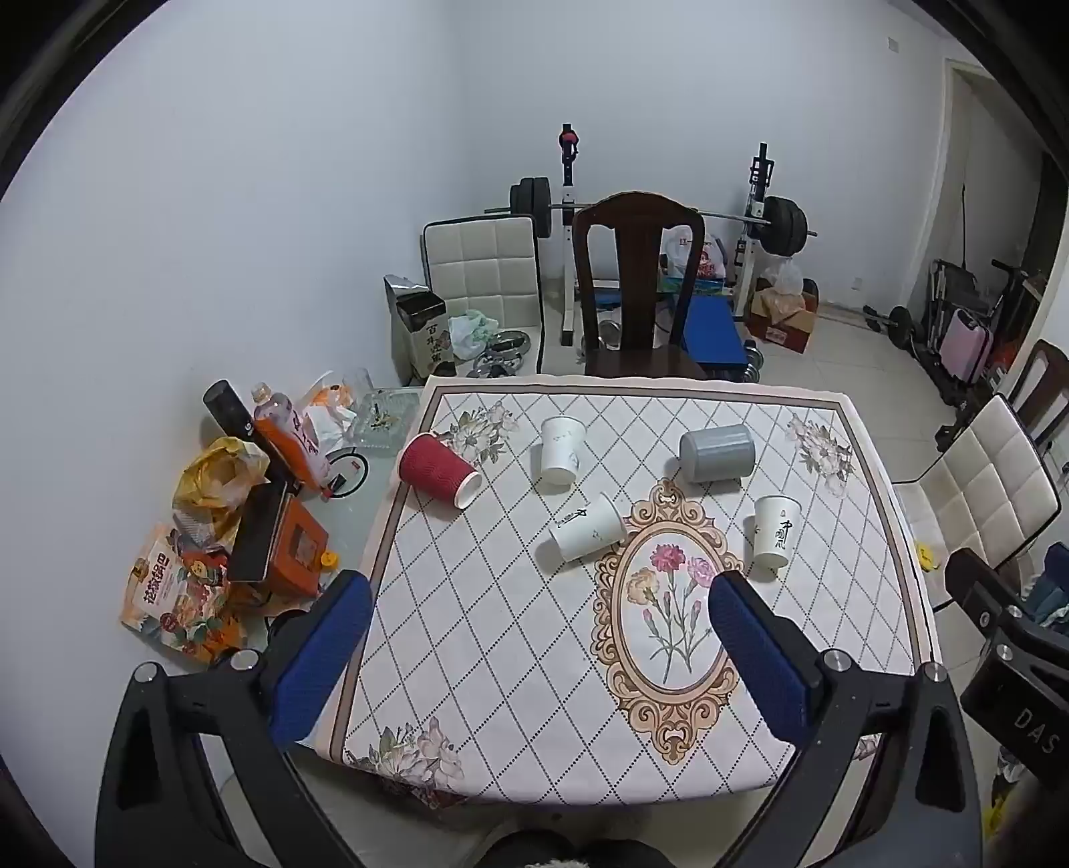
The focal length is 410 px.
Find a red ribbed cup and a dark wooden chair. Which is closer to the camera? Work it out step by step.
Red ribbed cup: pixel (438, 469), depth ≈ 52.1 cm
Dark wooden chair: pixel (635, 281), depth ≈ 109.4 cm
Comparison: 52.1 < 109.4
Closer to the camera: red ribbed cup
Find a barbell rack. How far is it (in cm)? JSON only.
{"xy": [743, 267], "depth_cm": 175.7}
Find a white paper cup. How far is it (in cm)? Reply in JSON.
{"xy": [588, 527], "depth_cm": 45.7}
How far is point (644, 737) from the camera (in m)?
0.335
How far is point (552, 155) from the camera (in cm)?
162.1
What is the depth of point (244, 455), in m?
0.446
